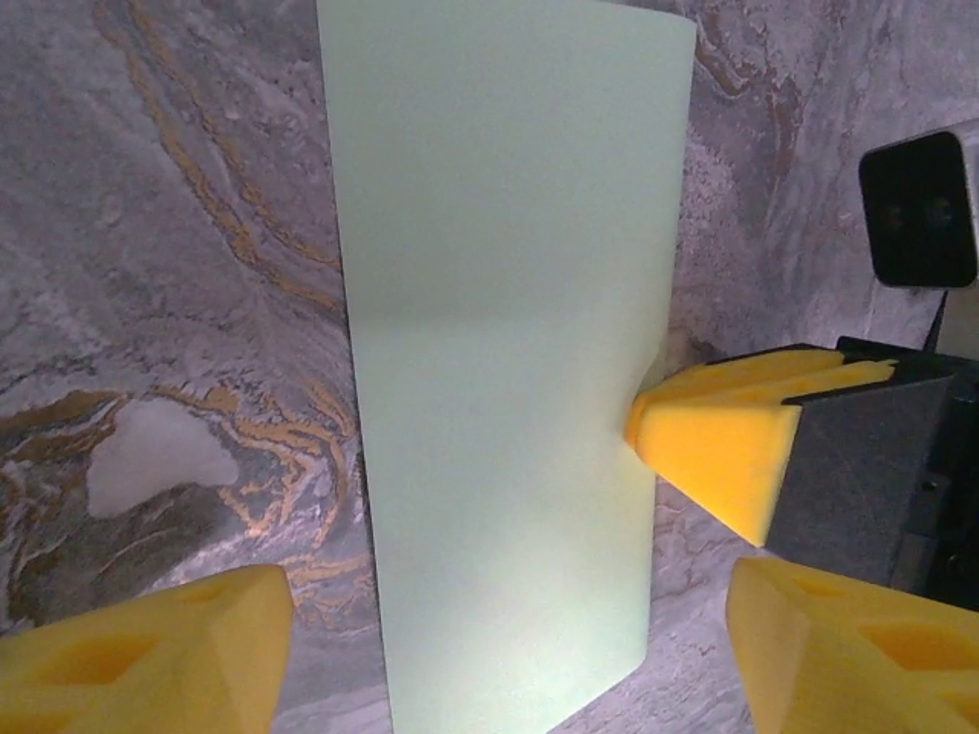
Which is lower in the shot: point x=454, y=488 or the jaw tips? the jaw tips
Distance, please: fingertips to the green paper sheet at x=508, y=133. 8.8 centimeters
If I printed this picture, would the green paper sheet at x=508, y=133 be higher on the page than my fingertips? yes
